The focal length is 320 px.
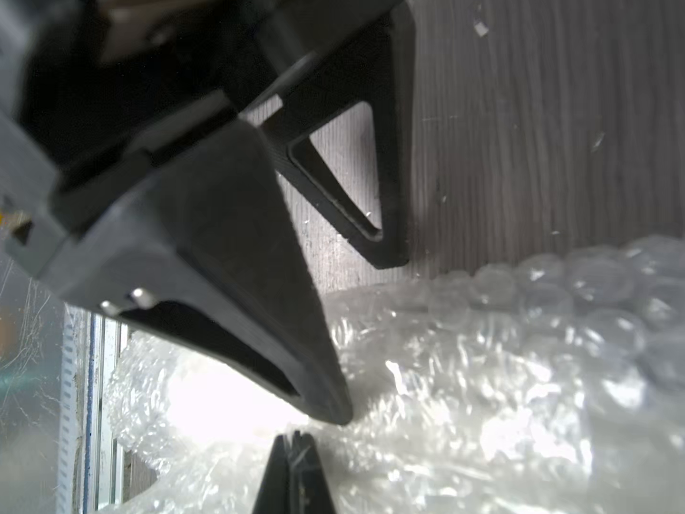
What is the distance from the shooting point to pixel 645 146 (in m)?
0.116

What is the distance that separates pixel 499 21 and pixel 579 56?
32 millimetres

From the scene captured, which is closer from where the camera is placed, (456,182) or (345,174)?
(456,182)

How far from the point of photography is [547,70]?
0.129 meters

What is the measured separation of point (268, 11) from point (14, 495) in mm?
594

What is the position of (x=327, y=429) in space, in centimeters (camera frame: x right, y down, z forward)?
(-0.6, 5.3, 10.3)

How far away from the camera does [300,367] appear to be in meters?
0.075

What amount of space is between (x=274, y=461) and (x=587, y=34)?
0.163m

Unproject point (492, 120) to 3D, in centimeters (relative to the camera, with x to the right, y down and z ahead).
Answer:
(5.7, -5.0, 13.6)

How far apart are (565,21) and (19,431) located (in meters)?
0.610

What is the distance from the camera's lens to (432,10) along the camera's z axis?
0.494 feet

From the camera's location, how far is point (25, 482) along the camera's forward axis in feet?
1.079

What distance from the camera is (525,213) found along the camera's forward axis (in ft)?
0.425

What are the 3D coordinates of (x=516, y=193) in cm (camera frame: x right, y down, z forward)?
(6.4, -2.2, 13.1)

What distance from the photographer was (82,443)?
0.272m

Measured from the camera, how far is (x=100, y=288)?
0.057 meters

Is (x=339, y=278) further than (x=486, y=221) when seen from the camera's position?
Yes

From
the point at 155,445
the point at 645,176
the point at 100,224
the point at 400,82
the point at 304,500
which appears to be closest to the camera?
the point at 100,224

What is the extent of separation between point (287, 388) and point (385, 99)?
0.083 m

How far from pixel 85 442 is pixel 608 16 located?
43.5cm

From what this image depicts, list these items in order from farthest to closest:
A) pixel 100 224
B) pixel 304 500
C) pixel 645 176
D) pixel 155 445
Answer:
pixel 155 445, pixel 645 176, pixel 304 500, pixel 100 224

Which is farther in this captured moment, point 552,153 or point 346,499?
point 552,153

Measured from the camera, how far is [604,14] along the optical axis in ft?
0.404
